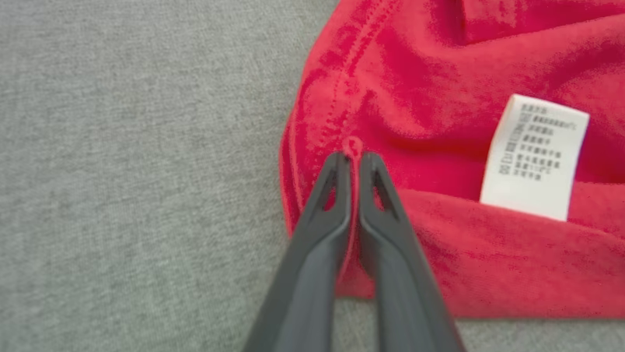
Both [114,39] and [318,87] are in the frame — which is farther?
[114,39]

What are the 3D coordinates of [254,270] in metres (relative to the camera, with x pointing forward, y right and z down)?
(0.104, -0.015, 0.025)

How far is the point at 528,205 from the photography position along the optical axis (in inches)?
4.09

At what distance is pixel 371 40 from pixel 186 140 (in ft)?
0.226

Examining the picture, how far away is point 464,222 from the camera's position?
0.102 meters

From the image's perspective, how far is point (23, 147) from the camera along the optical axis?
11.5 cm

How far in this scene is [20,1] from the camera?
0.494 ft

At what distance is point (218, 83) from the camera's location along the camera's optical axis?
0.449 feet

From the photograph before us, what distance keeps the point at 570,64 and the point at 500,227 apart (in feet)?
0.192

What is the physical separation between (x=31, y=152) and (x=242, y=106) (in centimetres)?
6.3

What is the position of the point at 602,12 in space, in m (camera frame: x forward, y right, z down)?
(0.114, 0.098, -0.055)

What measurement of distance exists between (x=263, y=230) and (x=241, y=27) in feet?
0.300

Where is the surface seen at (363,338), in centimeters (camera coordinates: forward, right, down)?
(10.0, 1.3, 4.1)

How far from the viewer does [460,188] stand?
11.9 cm

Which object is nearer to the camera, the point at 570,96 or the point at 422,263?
the point at 422,263

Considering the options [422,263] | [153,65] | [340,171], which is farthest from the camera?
[153,65]

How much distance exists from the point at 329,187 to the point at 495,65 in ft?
0.221

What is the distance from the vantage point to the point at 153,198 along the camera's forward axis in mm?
111

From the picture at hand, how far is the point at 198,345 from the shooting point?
9.4cm

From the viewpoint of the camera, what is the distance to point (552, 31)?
0.368 ft

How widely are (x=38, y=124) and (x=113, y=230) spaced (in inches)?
1.81

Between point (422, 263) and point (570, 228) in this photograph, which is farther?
point (570, 228)

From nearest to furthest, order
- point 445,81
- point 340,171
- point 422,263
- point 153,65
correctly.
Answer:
1. point 422,263
2. point 340,171
3. point 445,81
4. point 153,65
